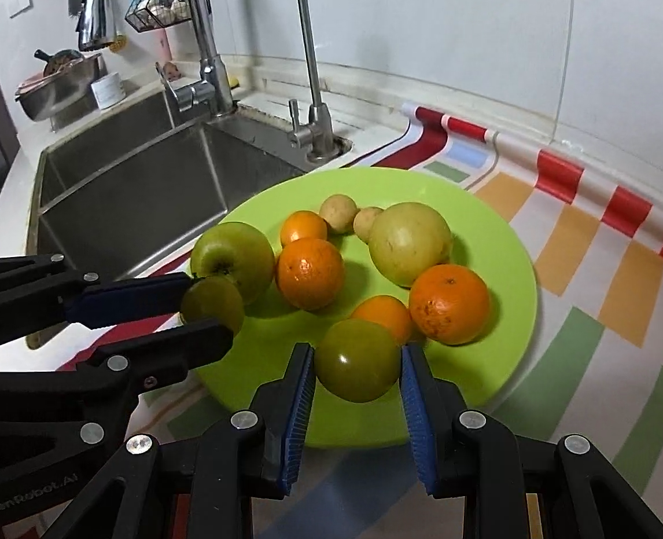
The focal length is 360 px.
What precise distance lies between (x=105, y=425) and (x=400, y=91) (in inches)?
15.70

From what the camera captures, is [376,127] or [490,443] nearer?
[490,443]

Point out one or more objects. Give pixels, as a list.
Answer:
- small orange (386, 316)

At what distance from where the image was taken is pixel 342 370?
109mm

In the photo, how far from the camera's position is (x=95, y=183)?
482 millimetres

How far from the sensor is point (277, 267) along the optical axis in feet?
0.659

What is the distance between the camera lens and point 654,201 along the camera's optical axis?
19.2cm

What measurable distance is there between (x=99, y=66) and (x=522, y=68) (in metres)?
1.059

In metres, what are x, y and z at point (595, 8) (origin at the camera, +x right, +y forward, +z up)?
(0.195, 0.157, 0.196)

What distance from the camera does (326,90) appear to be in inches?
17.42

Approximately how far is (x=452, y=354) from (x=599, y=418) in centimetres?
9.5

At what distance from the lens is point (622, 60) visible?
0.166 meters

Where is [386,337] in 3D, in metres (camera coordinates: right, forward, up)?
(0.018, 0.115, -0.022)

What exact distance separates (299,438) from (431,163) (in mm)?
299

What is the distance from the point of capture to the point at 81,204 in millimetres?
481

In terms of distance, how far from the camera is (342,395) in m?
0.113

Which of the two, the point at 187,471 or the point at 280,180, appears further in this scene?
the point at 280,180

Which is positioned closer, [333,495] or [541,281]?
[333,495]
